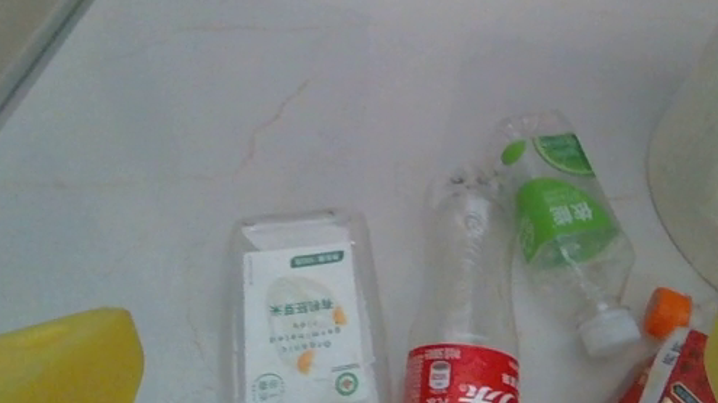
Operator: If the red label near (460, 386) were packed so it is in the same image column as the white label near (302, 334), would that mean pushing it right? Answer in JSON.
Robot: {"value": "no"}
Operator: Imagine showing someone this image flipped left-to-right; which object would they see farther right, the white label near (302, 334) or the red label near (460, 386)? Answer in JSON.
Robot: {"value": "the white label"}
